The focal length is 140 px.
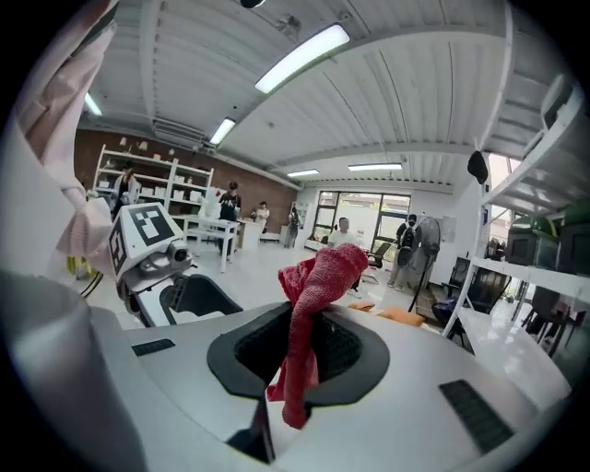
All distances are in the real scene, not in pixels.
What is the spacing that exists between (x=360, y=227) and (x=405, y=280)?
237.8 centimetres

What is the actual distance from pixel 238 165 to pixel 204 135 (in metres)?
1.372

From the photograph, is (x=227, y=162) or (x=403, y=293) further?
(x=227, y=162)

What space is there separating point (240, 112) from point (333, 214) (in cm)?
416.5

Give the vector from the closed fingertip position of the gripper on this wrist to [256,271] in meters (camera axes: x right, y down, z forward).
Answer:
(-0.854, 0.650, 2.446)

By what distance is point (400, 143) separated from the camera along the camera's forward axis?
200.4cm

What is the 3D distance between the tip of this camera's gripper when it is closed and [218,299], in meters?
0.142

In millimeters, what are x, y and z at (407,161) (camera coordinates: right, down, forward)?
(2413, -1678, 2532)

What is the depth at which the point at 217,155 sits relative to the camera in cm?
339.4

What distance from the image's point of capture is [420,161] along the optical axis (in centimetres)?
231.1

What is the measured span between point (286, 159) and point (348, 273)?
4672 mm

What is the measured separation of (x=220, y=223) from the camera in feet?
6.272

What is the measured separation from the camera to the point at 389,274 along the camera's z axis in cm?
343.2

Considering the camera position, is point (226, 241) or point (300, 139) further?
point (300, 139)

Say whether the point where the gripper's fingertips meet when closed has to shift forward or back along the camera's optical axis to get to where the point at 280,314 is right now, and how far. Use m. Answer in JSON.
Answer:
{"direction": "back", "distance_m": 0.025}

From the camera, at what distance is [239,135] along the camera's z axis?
286.2cm

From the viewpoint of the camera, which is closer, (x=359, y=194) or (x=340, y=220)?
(x=340, y=220)

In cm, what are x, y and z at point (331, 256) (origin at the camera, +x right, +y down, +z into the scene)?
(2.2, 1.6, 10.1)

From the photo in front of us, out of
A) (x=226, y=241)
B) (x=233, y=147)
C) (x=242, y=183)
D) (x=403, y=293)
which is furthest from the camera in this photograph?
(x=242, y=183)

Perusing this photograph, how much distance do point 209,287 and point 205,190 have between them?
13.600 feet

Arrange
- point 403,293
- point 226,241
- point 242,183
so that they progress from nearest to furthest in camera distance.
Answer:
point 226,241, point 403,293, point 242,183

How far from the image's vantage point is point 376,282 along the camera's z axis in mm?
2956

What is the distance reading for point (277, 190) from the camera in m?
5.424

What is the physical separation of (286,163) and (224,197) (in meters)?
2.543

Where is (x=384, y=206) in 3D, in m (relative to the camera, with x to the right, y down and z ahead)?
(2.684, -0.932, 4.074)

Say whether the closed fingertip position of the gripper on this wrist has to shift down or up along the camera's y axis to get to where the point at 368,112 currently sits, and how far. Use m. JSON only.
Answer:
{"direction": "up", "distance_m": 1.950}

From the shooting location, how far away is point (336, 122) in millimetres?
2056
